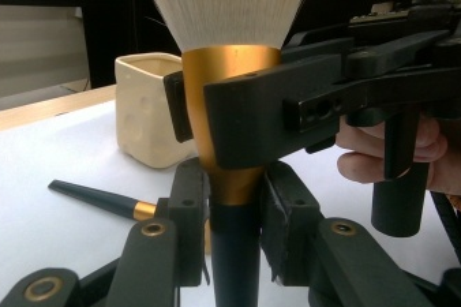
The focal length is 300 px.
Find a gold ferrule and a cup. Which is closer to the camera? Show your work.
Gold ferrule: pixel (218, 63), depth: about 6.9 cm
Cup: pixel (146, 135), depth: about 30.9 cm
Compare the depths: 6.9 < 30.9
Answer: gold ferrule
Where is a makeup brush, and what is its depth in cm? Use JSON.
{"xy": [229, 32], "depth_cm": 6.8}
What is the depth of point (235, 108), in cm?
7.0
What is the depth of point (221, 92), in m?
0.069
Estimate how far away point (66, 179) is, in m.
0.299
